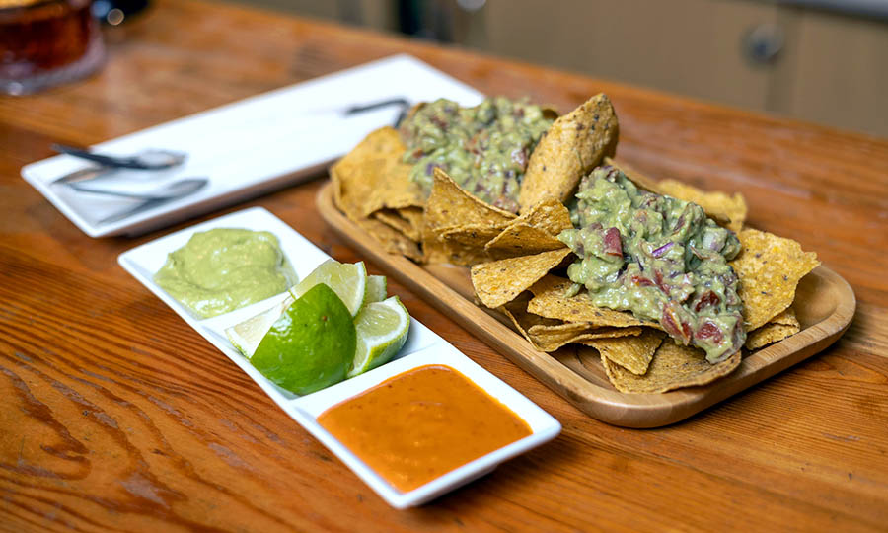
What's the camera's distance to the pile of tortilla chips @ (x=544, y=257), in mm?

707

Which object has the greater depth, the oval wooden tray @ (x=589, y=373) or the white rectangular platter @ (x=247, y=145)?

white rectangular platter

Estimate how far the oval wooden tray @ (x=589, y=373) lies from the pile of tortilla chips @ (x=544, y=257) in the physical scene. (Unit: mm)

66

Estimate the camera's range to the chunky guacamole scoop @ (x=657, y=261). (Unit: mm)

677

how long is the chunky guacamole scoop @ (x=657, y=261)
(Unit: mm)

111

